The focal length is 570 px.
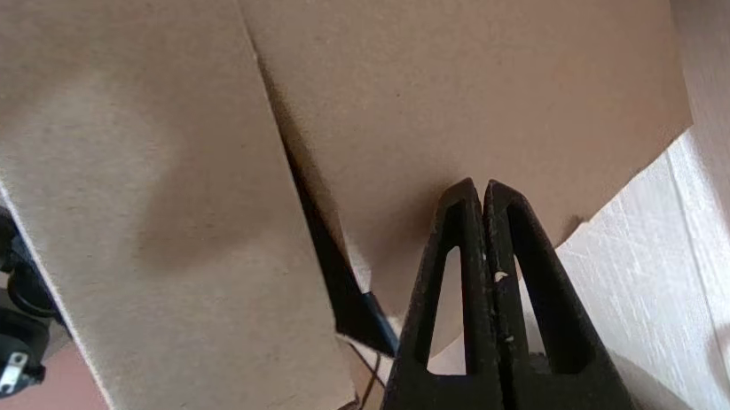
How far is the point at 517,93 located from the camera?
0.149 meters

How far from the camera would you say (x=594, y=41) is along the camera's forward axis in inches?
6.39

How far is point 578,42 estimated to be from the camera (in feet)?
0.520

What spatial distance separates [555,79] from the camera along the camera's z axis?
15.6cm

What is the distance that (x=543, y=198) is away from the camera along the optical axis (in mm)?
162

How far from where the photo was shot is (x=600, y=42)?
0.164 meters

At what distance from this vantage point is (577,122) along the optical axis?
16.5cm
